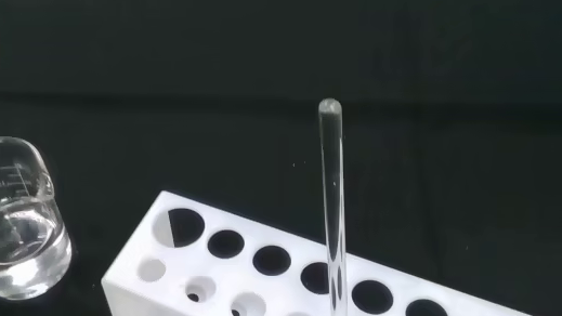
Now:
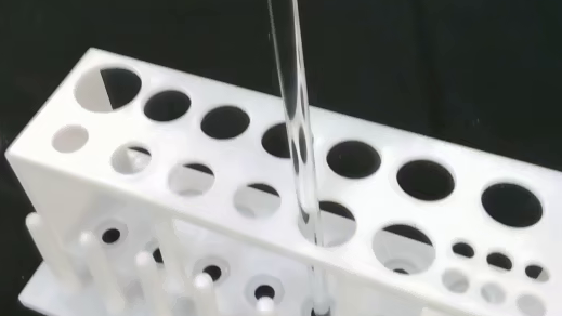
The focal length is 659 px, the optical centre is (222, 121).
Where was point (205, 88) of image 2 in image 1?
[255, 229]
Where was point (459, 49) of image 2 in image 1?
[452, 184]
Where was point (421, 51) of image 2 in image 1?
[420, 184]
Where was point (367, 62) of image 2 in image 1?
[376, 192]
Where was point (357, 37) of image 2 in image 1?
[367, 169]
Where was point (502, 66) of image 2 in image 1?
[487, 201]
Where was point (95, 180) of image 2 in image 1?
[173, 306]
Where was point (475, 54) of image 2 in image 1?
[465, 190]
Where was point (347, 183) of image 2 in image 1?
out of view
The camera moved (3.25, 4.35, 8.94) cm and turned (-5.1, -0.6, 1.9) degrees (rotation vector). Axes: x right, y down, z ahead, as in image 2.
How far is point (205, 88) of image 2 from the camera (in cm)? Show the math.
Same point in image 1: (255, 229)
Lens distortion: small
Corrected for the turn = (255, 229) rotated by (5.1, 0.6, -1.9) degrees = (264, 168)
Disparity in y = 168 - 88 = 80 px
Pixels from centre = 168 - 121 = 47 px
Depth = (focal length × move down - pixels from centre × move ahead) / disparity = (659 × 4.35 - 47 × 8.94) / 80 = (2866.65 - 420.18) / 80 = 2446.47 / 80 = 30.6 cm
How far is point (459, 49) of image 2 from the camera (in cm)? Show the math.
Same point in image 1: (452, 184)
Lens distortion: small
Corrected for the turn = (452, 184) rotated by (5.1, 0.6, -1.9) degrees = (460, 118)
Disparity in y = 118 - 49 = 69 px
Pixels from centre = 118 - 121 = -3 px
Depth = (focal length × move down - pixels from centre × move ahead) / disparity = (659 × 4.35 - (-3) × 8.94) / 69 = (2866.65 - (-26.82)) / 69 = 2893.47 / 69 = 41.9 cm
